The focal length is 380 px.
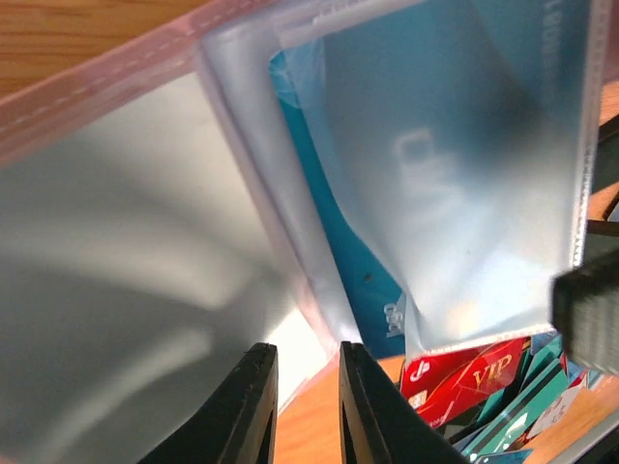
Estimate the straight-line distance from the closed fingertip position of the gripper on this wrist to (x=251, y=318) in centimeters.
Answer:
1.9

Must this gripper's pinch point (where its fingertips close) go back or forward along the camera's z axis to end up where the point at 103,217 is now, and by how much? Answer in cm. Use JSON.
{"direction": "back", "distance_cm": 2.2}

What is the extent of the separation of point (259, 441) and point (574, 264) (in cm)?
8.8

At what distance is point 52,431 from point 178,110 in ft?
0.259

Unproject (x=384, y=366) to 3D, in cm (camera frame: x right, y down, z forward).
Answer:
(3.0, 5.2, 14.3)

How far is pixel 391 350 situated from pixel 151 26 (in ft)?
0.341

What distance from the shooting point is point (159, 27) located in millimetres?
65

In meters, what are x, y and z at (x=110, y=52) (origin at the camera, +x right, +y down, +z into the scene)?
(-0.033, -0.030, 0.063)

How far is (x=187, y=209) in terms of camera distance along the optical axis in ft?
0.265

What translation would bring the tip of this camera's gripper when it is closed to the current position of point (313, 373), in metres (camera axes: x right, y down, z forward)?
(0.002, 0.014, 0.029)

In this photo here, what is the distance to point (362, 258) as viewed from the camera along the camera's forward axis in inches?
3.97

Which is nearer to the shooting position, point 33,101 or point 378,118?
point 33,101

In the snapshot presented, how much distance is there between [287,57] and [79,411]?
0.092 meters

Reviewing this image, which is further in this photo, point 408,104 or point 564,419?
point 564,419

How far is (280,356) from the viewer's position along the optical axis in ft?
0.372

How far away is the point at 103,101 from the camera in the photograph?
0.214ft

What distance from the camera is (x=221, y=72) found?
73 mm

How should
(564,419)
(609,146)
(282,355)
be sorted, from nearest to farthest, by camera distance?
(609,146) < (282,355) < (564,419)

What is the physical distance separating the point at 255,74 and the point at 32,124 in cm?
4.0

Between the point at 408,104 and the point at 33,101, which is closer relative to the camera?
the point at 33,101

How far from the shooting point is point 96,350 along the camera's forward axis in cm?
8.4

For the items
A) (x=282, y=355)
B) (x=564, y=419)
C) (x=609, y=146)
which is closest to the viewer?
(x=609, y=146)

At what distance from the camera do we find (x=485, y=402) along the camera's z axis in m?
0.200

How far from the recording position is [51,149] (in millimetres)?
65

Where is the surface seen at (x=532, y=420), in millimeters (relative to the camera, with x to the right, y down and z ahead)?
(147, 125, 244)

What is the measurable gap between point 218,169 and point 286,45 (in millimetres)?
28

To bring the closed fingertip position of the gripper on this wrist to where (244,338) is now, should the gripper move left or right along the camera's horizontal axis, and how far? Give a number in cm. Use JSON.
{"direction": "left", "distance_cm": 1.8}
